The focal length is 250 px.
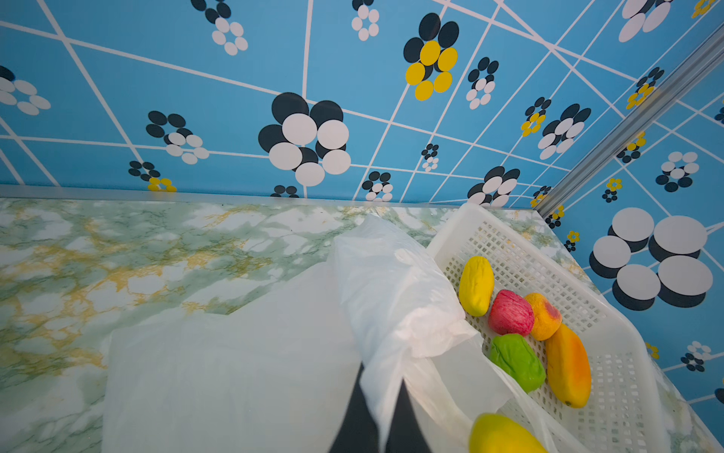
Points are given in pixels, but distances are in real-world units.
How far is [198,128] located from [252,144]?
74 mm

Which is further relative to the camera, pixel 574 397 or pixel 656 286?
pixel 656 286

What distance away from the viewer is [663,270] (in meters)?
0.57

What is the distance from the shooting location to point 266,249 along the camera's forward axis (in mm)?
405

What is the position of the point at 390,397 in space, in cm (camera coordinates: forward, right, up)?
(6.6, 0.3, -4.6)

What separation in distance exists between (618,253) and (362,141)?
27.55 inches

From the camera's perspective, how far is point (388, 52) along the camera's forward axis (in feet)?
1.23

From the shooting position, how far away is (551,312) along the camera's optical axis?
0.44 metres

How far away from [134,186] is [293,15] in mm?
361

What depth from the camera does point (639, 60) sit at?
0.50 meters

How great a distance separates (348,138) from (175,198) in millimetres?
303

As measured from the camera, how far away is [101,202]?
364 mm

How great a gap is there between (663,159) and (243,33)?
863 millimetres

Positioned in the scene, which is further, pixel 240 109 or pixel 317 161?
pixel 317 161

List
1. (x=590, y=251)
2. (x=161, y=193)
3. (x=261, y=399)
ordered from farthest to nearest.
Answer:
1. (x=590, y=251)
2. (x=161, y=193)
3. (x=261, y=399)

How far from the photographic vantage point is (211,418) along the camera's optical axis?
0.27 meters

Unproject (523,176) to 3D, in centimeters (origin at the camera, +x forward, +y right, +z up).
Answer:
(68.3, 39.2, 8.3)

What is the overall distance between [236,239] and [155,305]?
0.397 feet

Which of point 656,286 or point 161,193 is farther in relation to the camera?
point 656,286

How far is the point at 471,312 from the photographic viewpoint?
0.42 metres

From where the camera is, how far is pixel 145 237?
0.35 m

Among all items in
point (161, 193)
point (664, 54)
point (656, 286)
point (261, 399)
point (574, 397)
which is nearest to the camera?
point (261, 399)

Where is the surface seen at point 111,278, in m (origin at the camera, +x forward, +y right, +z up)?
(0.312, -0.329, -0.079)
